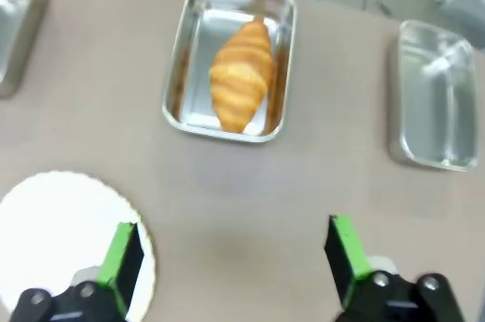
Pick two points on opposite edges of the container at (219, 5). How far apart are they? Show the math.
Real span ≈ 12.8 cm
Edges: (173, 50), (289, 69)
Apparent span = √((289 - 173)² + (69 - 50)²) = 118 px
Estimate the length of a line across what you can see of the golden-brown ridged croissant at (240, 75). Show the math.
Real span ≈ 6.9 cm
Edges: (209, 75), (271, 75)
Apparent span = 271 - 209 = 62 px
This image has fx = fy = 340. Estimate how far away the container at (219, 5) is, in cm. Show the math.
Distance = focal length × real span / apparent span = 340 × 12.8 / 118 = 36.9 cm
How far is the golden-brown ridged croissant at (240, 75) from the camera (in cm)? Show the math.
Distance = focal length × real span / apparent span = 340 × 6.9 / 62 = 37.8 cm
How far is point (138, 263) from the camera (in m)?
0.131
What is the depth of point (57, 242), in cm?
35.7
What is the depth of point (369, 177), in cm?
38.2
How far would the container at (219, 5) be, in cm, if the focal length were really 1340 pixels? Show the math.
Distance = focal length × real span / apparent span = 1340 × 12.8 / 118 = 145.4 cm
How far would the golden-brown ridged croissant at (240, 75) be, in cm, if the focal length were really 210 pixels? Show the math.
Distance = focal length × real span / apparent span = 210 × 6.9 / 62 = 23.4 cm
